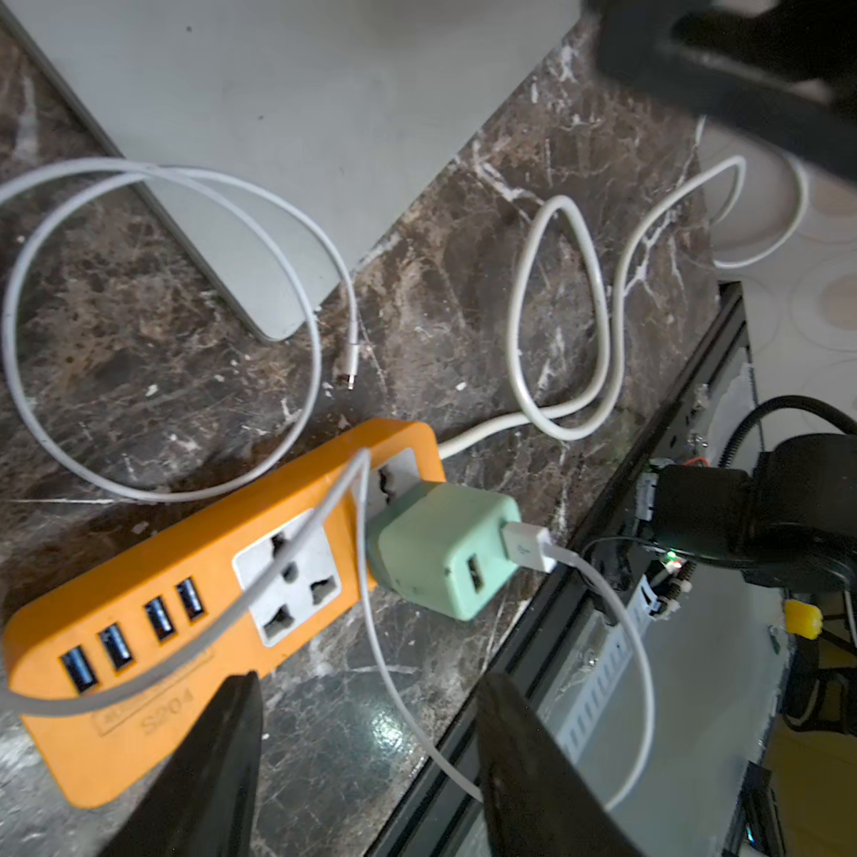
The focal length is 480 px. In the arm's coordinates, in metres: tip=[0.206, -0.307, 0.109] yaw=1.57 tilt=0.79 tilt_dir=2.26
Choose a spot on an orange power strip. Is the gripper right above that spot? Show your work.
Orange power strip: at (161, 586)
Where the gripper would land: (227, 600)
Gap right in the image ≈ -0.019 m
Gap up in the image ≈ 0.008 m
Image right, in the arm's axes = (cos(yaw), sin(yaw)) = (cos(1.57), sin(1.57)) = (0.001, 1.000)
Image up, in the arm's axes = (-sin(yaw), cos(yaw)) = (-1.000, 0.001)
Move = gap right * image right + gap up * image up = -0.019 * (0.001, 1.000) + 0.008 * (-1.000, 0.001) = (-0.008, -0.019) m
New position = tip + move = (0.206, -0.307) + (-0.008, -0.019) = (0.198, -0.326) m
Length of the move = sqrt((-0.008)^2 + (-0.019)^2) = 0.021 m
Lined up (within 0.02 m)? 0.021 >= 0.02, so no
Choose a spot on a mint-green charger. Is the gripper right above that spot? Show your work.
Mint-green charger: at (441, 550)
Where the gripper would land: (227, 600)
Gap right in the image ≈ 0.054 m
Gap up in the image ≈ 0.014 m
Image right, in the arm's axes = (cos(yaw), sin(yaw)) = (cos(1.57), sin(1.57)) = (0.001, 1.000)
Image up, in the arm's axes = (-sin(yaw), cos(yaw)) = (-1.000, 0.001)
Move = gap right * image right + gap up * image up = 0.054 * (0.001, 1.000) + 0.014 * (-1.000, 0.001) = (-0.014, 0.054) m
New position = tip + move = (0.206, -0.307) + (-0.014, 0.054) = (0.192, -0.253) m
Length of the move = sqrt((-0.014)^2 + 0.054^2) = 0.056 m
Lined up (within 0.02 m)? 0.056 >= 0.02, so no
